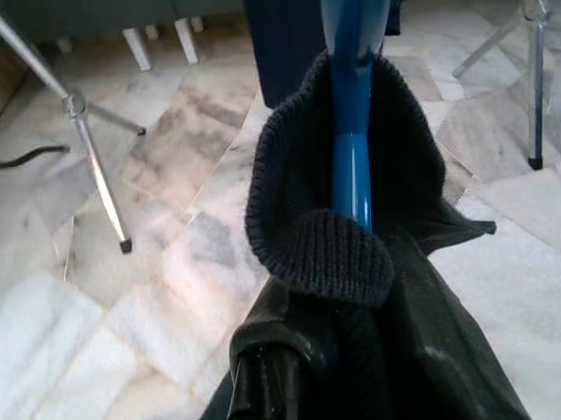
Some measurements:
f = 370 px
Could you check if point (x=157, y=192) is closer to the camera than 260 cm? Answer yes or no.
Answer:
yes
Could you check if point (x=523, y=146) is closer to the camera than 60 cm? Answer yes or no.
Answer:
no
Could you check if the black shirt near (x=355, y=239) is closer to the camera than 13 cm? Answer yes or no.
Answer:
yes
Could you check if point (x=524, y=311) is closer to the camera than 100 cm? Answer yes or no.
Answer:
yes
Could you check if point (x=157, y=226) is closer to the camera than 200 cm? Answer yes or no.
Answer:
yes
Could you check if point (x=361, y=149) is closer to the camera than 20 cm? Answer yes or no.
Answer:
yes
I'd like the distance from the camera to point (x=130, y=225). Use cm. Just the number.
Answer:
101.8
